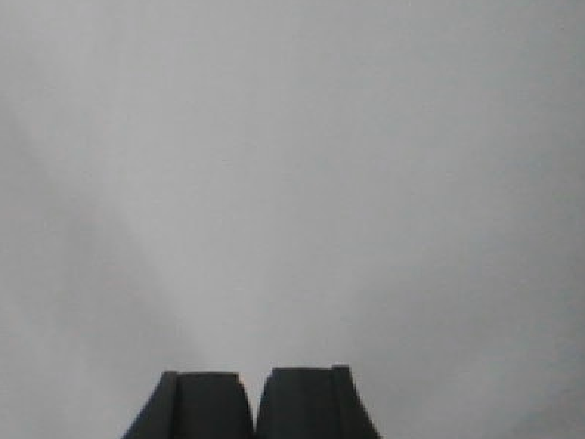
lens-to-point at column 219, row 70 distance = 0.484 meters
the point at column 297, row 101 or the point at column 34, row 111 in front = The point at column 297, row 101
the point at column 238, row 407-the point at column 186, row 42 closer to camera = The point at column 238, row 407
